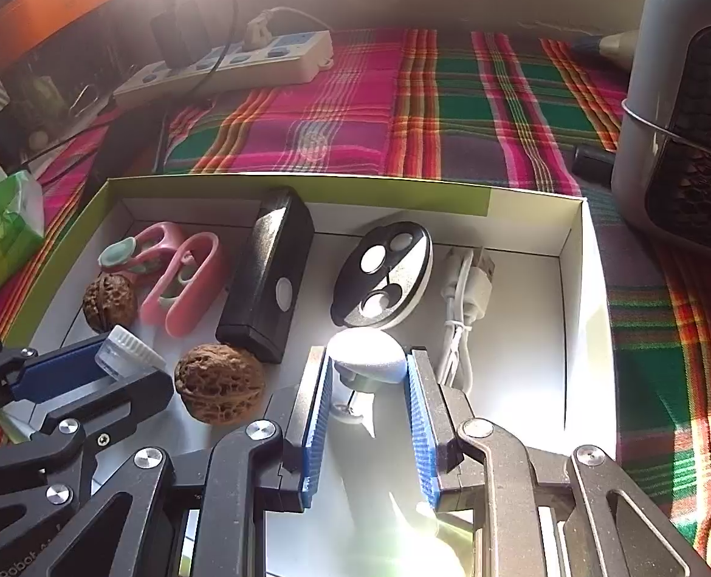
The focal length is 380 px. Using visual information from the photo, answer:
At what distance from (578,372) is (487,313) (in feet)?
0.14

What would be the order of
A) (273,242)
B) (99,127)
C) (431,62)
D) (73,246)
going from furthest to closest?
1. (99,127)
2. (431,62)
3. (73,246)
4. (273,242)

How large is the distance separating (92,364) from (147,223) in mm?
100

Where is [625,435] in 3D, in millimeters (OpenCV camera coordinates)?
(97, 55, 102)

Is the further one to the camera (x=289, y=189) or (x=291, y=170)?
(x=291, y=170)

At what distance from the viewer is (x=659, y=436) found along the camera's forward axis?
0.10m

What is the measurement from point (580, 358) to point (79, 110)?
603mm

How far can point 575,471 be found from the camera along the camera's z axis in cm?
6.3

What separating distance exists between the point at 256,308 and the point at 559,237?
12.0cm

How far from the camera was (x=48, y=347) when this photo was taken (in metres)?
0.15

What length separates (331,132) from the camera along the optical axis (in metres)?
0.22

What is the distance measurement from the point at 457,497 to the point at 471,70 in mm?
308

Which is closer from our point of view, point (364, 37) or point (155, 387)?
point (155, 387)

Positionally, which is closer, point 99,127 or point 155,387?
point 155,387

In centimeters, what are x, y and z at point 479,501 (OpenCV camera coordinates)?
(2.5, 4.4, 6.4)

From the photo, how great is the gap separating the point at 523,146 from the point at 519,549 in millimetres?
211

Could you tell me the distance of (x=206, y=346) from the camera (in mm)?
117

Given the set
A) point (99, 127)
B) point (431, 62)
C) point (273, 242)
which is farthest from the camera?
point (99, 127)

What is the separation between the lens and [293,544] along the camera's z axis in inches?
4.00

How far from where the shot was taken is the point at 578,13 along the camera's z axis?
281 millimetres

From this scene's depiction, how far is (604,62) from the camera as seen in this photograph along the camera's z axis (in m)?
0.24

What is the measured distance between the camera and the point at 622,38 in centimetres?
22.0

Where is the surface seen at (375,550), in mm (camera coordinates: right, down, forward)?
(6, 84, 98)
